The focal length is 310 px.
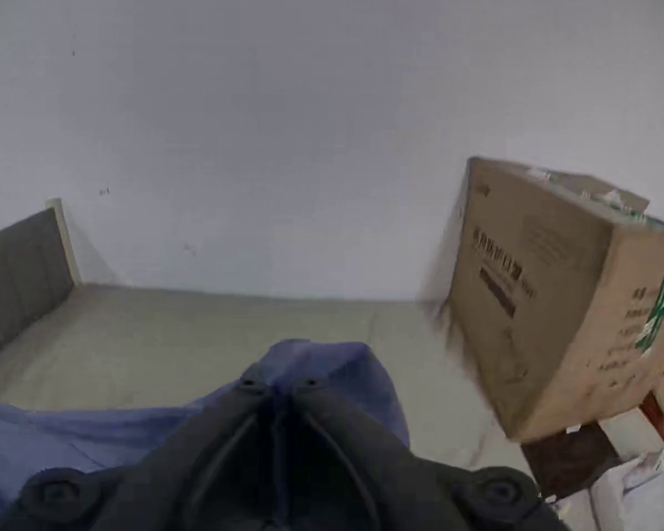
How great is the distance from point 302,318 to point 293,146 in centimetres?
53.1

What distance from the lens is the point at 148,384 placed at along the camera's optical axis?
663 millimetres

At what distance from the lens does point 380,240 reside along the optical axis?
3.353 feet

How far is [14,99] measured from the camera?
2.305 ft

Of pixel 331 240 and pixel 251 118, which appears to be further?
pixel 331 240

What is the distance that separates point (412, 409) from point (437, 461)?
147 mm

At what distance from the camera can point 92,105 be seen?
0.774 m

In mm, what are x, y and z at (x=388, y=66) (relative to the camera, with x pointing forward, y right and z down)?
(781, 185, -562)

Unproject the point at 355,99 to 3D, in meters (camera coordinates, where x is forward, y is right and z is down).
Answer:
(0.826, 0.081, -0.472)

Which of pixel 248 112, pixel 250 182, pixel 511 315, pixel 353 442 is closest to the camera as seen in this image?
pixel 353 442

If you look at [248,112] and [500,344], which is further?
[248,112]

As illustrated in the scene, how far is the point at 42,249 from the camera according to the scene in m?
0.830

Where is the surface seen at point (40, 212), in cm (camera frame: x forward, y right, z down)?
(81.3, -107.9, -17.6)

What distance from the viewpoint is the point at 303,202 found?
37.87 inches

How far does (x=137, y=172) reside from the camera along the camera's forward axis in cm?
89.6

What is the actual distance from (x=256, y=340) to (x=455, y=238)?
718 mm

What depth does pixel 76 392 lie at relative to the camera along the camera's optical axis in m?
0.578

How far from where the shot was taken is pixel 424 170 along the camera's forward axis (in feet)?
3.032

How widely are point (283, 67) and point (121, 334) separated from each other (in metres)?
0.957

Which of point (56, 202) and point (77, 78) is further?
point (56, 202)

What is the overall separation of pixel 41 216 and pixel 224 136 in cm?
79.3

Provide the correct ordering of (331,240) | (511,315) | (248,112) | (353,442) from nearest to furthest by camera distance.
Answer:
1. (353,442)
2. (511,315)
3. (248,112)
4. (331,240)

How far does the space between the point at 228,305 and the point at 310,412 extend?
1.003 m
